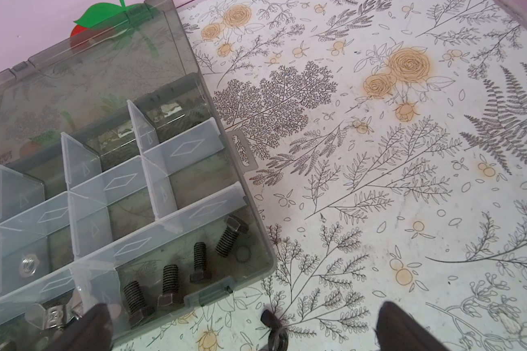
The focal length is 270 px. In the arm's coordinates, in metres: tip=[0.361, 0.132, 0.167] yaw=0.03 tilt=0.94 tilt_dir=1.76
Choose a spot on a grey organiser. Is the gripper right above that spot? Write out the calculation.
Grey organiser: at (23, 233)
Where the gripper would land: (281, 311)
Offset right in the picture: about -0.245 m
Offset up in the picture: about 0.065 m
Picture right, in the arm's axes = (cos(yaw), sin(yaw)) = (cos(0.03), sin(0.03)) = (1.000, 0.030)
Picture up, in the arm's axes = (-sin(yaw), cos(yaw)) = (-0.030, 1.000)
Move = offset right * picture right + offset up * picture up = -0.245 * (1.000, 0.030) + 0.065 * (-0.030, 1.000) = (-0.247, 0.058) m
New position = tip + move = (0.361, 0.132) + (-0.247, 0.058) = (0.114, 0.190) m
Distance to move = sqrt((-0.247)^2 + 0.058^2) = 0.254 m
Lined up (within 0.02 m)? 0.254 >= 0.02, so no
